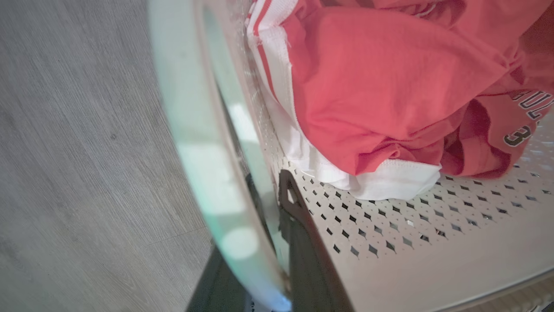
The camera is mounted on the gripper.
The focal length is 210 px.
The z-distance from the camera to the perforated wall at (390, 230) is 174 mm.
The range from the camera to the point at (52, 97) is 333 mm.
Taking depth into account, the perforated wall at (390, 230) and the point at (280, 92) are 143 mm apart.
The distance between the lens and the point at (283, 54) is 138 mm.
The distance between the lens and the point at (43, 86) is 326 mm.
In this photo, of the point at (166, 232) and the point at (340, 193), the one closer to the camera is the point at (340, 193).
